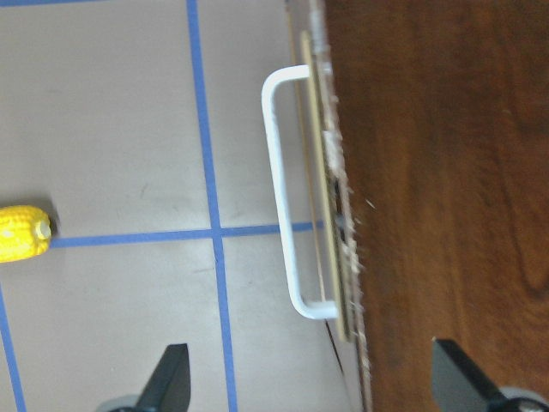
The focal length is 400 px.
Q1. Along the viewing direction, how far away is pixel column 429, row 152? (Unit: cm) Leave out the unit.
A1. 20.7

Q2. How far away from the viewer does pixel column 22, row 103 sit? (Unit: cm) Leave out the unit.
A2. 39.5

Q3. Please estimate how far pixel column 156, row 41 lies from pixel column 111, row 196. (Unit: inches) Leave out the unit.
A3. 6.5

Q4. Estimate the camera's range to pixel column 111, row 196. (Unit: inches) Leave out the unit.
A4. 16.8

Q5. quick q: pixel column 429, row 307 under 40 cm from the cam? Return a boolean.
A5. True

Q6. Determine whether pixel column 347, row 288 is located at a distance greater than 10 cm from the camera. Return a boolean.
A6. True

